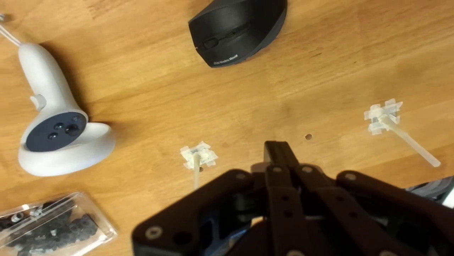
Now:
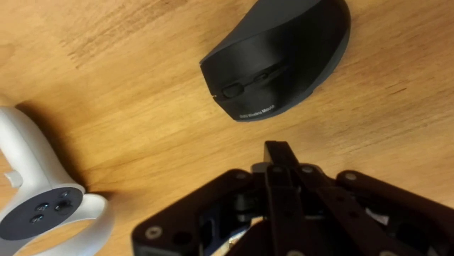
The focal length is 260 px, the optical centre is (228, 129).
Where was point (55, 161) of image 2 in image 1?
[70, 91]
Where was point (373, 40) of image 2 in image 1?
[302, 18]
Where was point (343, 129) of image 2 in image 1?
[282, 79]
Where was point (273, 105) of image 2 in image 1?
[236, 55]
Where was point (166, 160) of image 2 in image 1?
[156, 96]
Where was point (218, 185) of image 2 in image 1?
on the gripper
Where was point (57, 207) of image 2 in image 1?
[67, 129]
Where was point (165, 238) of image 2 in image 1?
on the gripper
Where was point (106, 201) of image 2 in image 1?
[109, 127]
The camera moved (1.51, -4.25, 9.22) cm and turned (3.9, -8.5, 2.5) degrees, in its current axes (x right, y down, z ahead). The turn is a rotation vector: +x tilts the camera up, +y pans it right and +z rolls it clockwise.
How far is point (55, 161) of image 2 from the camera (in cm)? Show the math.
In image 1: (70, 91)
Lens distortion: small
Without the rotation = (70, 91) rotated by (-3.9, 8.5, -2.5) degrees = (119, 117)
Disparity in x = 119 - 55 = 64 px
Pixels from centre = 119 - 228 = -109 px
Depth = (focal length · move right - pixels from centre · move ahead) / disparity = (260 · 1.51 - (-109) · 9.22) / 64 = (392.6 - (-1004.98)) / 64 = 1397.58 / 64 = 21.8 cm
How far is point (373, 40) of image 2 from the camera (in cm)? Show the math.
In image 1: (302, 18)
Lens distortion: small
Without the rotation = (302, 18) rotated by (-3.9, 8.5, -2.5) degrees = (338, 29)
Disparity in x = 338 - 373 = -35 px
Pixels from centre = 338 - 228 = 110 px
Depth = (focal length · move right - pixels from centre · move ahead) / disparity = (260 · 1.51 - 110 · 9.22) / (-35) = (392.6 - 1014.2) / (-35) = -621.6 / (-35) = 17.8 cm
